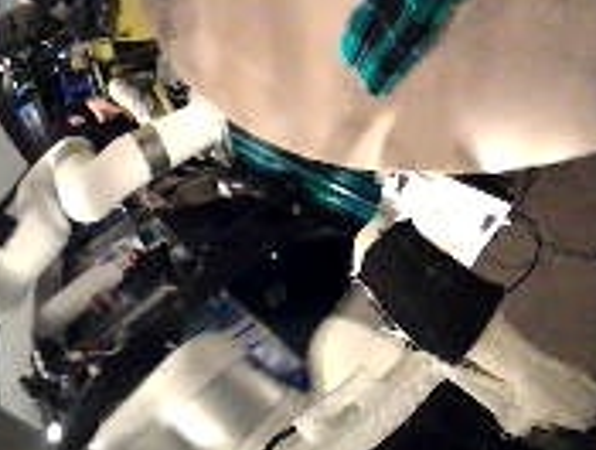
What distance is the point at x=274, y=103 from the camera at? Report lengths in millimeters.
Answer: 256 mm.
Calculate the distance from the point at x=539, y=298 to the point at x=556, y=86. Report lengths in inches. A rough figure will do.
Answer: Best guess: 60 in.
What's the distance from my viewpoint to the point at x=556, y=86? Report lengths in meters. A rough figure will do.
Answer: I'd estimate 0.09 m.
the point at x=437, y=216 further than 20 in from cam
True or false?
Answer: false
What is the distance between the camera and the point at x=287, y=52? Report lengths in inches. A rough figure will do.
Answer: Approximately 8 in.
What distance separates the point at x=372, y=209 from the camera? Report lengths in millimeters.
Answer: Estimated at 357 mm.
